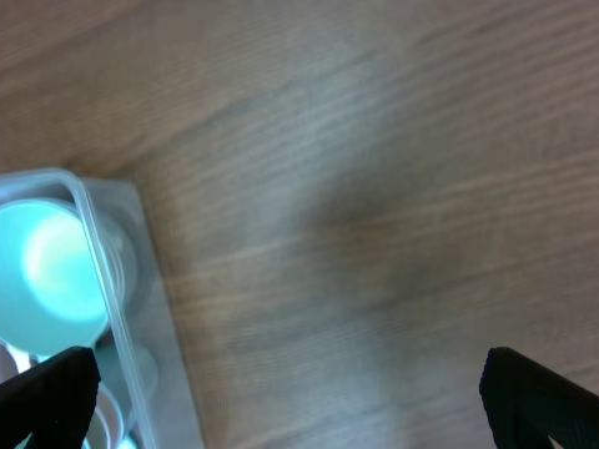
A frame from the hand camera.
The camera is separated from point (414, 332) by 33.8 cm.
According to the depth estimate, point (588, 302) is 32.4 cm from the camera.
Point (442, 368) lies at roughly 34.1 cm from the camera.
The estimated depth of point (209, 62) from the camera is 32.0 cm.
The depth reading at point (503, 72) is 30.4 cm.
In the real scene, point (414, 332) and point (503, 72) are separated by 21.2 cm, point to point.
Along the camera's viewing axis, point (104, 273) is 24.9 cm out.
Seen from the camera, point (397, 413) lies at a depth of 35.0 cm.
